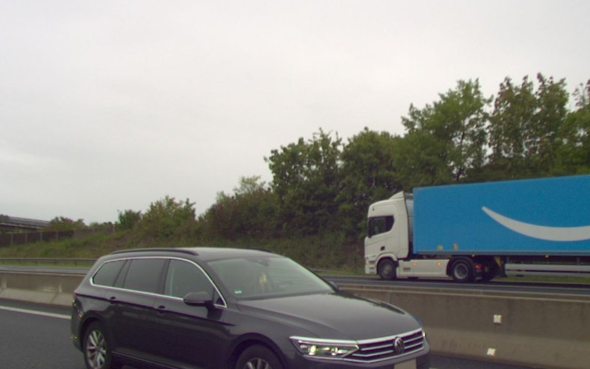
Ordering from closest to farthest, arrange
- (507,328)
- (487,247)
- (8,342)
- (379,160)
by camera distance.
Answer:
(507,328), (8,342), (487,247), (379,160)

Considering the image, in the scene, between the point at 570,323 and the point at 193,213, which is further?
the point at 193,213

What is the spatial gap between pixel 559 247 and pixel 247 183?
3543 cm

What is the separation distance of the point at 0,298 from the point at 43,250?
57.8 m

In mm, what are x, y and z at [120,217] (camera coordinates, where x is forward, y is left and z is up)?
(67662, 19325, -3611)

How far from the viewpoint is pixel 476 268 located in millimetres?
23949

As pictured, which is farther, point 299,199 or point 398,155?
point 299,199

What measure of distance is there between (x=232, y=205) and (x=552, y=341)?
44.5 metres

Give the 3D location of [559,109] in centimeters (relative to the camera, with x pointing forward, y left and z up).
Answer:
(3468, -1538, 423)

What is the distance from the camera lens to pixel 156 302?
5.82 metres

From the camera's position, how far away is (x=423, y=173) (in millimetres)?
40047

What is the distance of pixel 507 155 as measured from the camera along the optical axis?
1434 inches

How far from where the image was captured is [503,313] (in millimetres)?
7350

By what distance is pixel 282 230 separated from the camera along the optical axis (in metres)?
46.3

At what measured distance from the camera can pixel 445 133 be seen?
38.4m

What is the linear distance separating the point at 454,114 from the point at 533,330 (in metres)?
30.5

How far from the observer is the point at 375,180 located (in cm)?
4038

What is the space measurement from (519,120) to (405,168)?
7997mm

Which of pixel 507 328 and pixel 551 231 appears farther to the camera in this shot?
pixel 551 231

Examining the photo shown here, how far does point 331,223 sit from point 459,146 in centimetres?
1032

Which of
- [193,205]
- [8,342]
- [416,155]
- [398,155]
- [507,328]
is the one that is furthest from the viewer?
[193,205]

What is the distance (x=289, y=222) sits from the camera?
4589cm

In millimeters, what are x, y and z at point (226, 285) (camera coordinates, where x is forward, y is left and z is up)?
(7537, 846, -1234)
